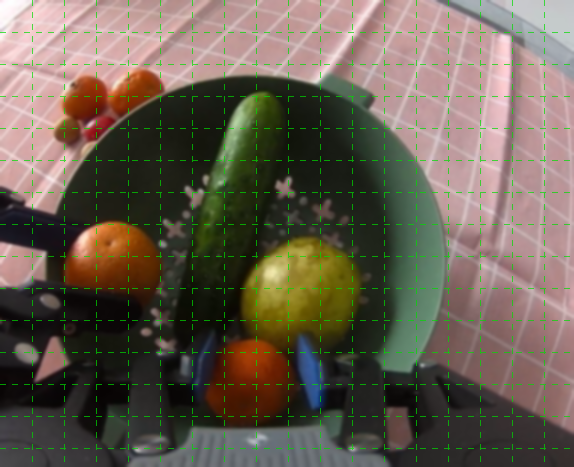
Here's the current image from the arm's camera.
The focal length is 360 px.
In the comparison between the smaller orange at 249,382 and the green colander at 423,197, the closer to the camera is the smaller orange.
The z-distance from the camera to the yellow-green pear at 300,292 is 16.7 cm.
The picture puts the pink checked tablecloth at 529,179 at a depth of 27.2 cm.
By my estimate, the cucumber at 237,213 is 18.3 cm from the camera.
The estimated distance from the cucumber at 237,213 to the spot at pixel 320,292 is 5.8 cm.
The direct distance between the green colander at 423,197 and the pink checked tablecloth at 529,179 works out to 18.6 cm.
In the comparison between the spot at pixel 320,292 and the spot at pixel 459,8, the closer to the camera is the spot at pixel 320,292.
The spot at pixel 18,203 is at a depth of 12.8 cm.
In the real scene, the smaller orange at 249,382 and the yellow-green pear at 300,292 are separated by 5.2 cm, point to point.
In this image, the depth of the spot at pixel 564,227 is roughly 25.5 cm.
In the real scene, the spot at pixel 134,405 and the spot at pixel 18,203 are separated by 11.8 cm, point to point.
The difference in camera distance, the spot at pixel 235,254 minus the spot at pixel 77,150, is -8.2 cm.
